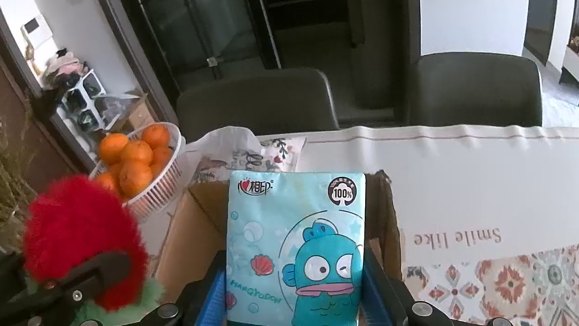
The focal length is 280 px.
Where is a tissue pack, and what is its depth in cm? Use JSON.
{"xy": [295, 227], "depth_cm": 9.9}
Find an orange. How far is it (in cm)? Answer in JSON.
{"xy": [111, 146], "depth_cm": 53.7}
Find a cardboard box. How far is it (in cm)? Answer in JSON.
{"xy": [197, 229], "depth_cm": 34.1}
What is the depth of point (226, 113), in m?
0.60
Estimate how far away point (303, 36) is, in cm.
267.5
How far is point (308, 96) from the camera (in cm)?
54.9
